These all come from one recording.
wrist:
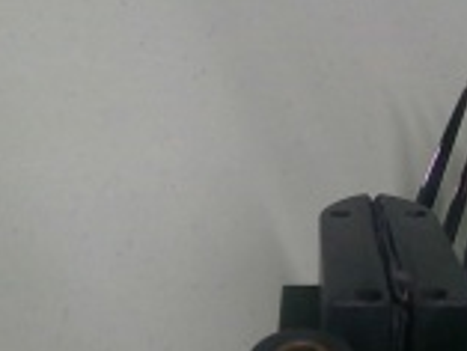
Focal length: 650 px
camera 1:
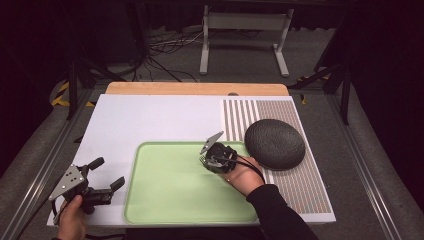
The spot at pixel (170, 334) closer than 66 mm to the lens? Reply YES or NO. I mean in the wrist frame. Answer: NO
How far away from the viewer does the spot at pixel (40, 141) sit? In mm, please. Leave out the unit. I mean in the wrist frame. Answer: 151
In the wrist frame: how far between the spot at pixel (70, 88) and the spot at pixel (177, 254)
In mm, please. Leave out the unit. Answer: 46
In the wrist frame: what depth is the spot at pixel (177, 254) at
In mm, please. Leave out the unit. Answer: 141
